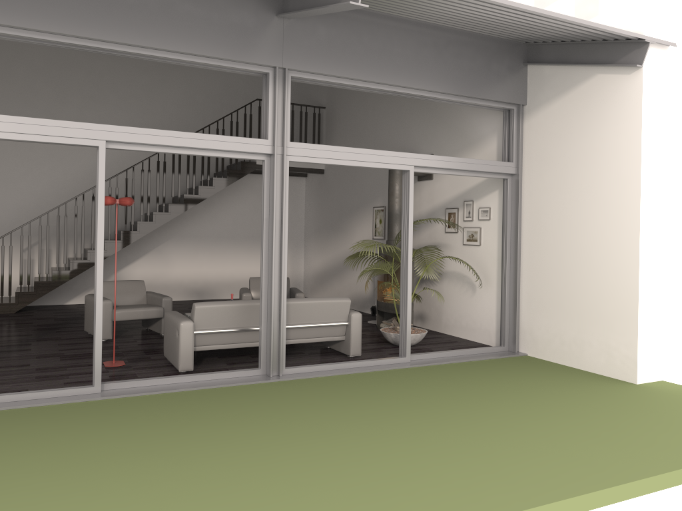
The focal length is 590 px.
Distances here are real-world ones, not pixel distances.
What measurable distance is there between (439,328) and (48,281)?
6612 mm

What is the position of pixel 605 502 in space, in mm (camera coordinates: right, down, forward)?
(1533, 1565, 3417)

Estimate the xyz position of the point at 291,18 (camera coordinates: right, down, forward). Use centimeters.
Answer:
(-49, -211, 582)

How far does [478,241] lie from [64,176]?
25.5ft

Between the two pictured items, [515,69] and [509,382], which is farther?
[515,69]

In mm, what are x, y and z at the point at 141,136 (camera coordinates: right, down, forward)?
(-1777, -862, 5258)

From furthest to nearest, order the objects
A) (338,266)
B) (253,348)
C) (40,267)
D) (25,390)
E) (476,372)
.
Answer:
(338,266) > (40,267) > (253,348) > (476,372) > (25,390)

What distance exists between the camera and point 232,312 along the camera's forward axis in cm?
617

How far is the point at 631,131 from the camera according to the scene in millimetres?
5974

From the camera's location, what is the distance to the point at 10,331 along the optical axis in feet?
26.9

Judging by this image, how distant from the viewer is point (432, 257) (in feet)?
27.8

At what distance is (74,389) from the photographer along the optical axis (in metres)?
5.04

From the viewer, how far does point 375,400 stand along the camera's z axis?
512 cm

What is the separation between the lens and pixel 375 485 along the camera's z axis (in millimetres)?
3406

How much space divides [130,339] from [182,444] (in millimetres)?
4091

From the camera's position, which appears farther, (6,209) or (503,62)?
(6,209)

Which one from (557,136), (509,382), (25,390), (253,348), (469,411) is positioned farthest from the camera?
(253,348)

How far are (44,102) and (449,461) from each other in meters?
11.2

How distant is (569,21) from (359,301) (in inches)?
263

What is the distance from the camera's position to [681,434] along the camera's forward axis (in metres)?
4.39

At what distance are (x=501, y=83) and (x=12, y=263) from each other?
900 cm

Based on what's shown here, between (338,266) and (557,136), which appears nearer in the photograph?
(557,136)

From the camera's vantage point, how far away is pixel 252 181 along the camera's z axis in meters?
12.8
